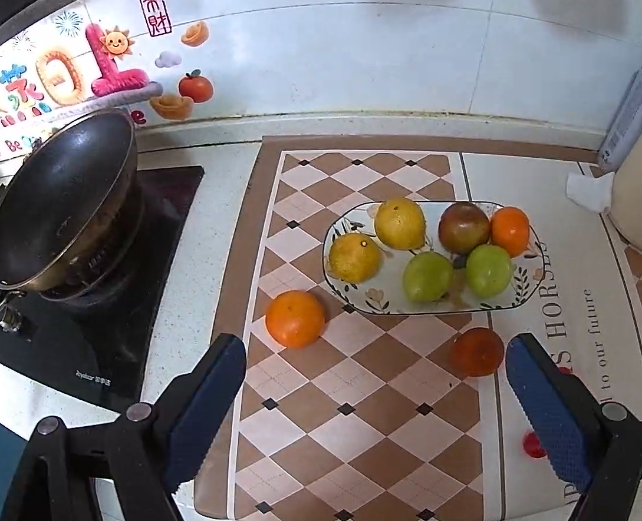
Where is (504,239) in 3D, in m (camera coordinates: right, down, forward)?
(0.209, -0.022, 0.377)

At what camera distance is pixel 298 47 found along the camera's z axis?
44.1 cm

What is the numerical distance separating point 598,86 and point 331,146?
0.457 m

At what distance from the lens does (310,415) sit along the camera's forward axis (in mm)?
359

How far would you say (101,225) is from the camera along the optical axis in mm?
357

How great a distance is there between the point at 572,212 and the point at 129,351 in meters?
0.650

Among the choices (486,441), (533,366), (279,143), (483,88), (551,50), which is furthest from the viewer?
(279,143)

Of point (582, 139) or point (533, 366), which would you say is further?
point (582, 139)

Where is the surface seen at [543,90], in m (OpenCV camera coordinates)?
(0.339, -0.263, 0.437)

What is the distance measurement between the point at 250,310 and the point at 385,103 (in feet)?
1.186

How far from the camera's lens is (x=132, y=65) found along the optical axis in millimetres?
465

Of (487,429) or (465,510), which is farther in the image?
(487,429)

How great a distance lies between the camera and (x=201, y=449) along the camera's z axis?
0.271 ft

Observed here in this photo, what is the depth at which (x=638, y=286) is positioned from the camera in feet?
1.196

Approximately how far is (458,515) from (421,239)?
12.46 inches

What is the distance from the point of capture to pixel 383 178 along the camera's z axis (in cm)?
51.0

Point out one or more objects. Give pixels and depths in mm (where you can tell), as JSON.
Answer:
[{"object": "darker orange fruit", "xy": [478, 352], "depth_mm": 320}, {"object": "black wok", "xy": [58, 206]}, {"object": "patterned oval plate", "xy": [527, 289], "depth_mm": 371}]

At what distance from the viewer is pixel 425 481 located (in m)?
0.306
